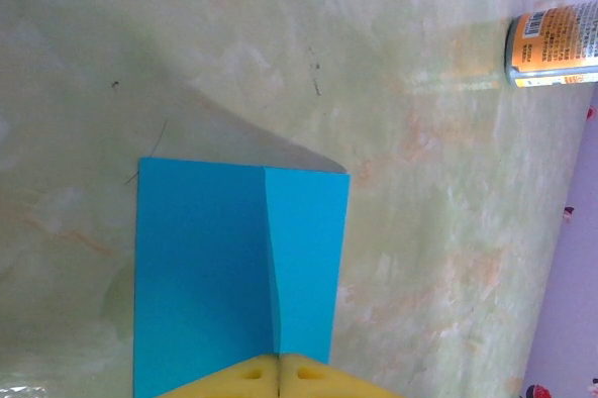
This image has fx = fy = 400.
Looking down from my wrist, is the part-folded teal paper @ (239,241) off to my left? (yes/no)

Yes

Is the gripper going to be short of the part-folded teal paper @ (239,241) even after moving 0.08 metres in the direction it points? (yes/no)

No

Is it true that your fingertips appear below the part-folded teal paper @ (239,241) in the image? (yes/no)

Yes

